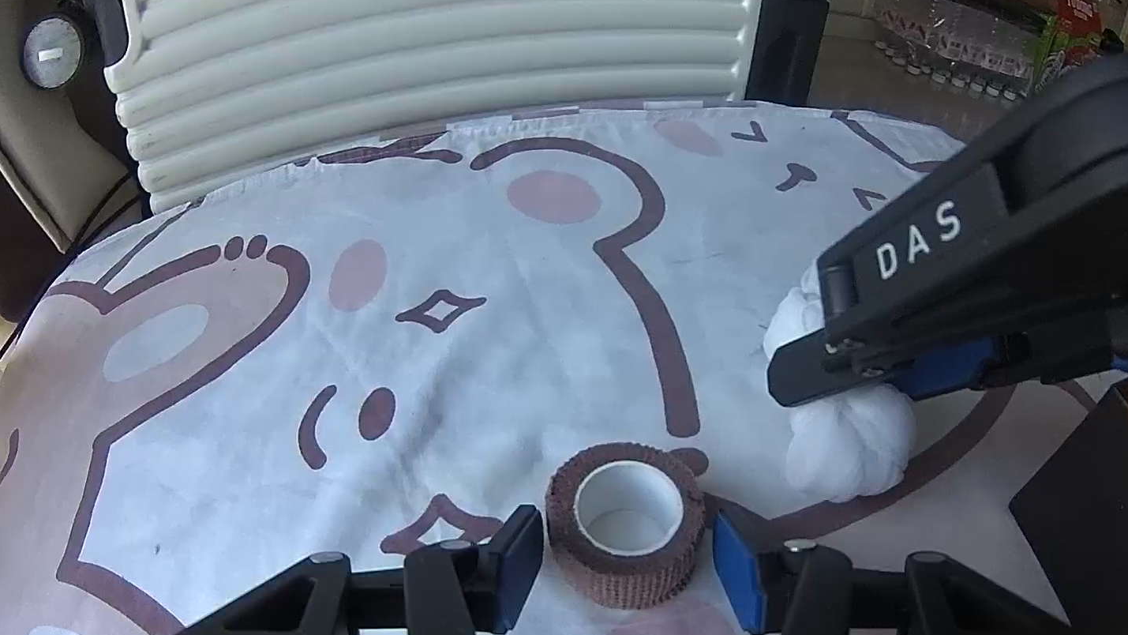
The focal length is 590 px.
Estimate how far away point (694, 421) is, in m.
0.207
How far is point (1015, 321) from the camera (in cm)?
9.0
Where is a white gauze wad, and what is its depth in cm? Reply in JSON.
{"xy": [851, 442], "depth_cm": 16.2}
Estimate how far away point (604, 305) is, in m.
0.243
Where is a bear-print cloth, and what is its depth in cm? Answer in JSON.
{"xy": [364, 350], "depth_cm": 21.9}
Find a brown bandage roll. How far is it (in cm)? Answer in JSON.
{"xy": [623, 506], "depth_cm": 16.1}
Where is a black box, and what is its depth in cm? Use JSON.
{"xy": [1105, 524], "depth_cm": 14.1}
